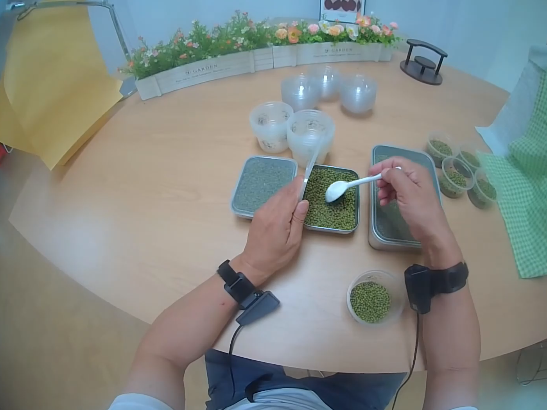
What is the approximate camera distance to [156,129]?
24.02 inches

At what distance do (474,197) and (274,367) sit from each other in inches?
24.79

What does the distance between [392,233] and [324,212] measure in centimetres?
13.0

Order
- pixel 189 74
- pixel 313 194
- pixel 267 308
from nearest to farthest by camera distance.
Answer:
pixel 267 308, pixel 313 194, pixel 189 74

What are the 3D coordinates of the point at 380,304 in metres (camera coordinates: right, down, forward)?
(0.168, 0.164, 0.337)

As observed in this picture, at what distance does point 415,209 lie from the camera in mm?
263

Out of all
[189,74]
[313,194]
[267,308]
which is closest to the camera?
[267,308]

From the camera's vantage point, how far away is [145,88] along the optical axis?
2.226ft

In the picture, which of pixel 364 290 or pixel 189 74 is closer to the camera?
pixel 364 290

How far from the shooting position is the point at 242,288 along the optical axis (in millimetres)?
329

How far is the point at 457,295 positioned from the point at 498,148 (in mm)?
607

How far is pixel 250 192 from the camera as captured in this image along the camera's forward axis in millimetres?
450

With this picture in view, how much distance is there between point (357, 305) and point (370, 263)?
8.4cm

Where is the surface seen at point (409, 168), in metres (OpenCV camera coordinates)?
(0.187, -0.050, 0.290)

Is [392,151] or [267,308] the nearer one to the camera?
[267,308]

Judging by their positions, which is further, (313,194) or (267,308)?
(313,194)

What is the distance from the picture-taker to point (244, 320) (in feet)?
1.101

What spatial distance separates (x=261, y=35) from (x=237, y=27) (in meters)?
0.081

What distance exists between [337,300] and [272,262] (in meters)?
0.132

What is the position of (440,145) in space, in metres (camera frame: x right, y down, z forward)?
(0.409, -0.146, 0.474)

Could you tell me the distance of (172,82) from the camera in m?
0.691

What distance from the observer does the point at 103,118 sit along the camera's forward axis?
26.13 inches

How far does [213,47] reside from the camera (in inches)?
24.63
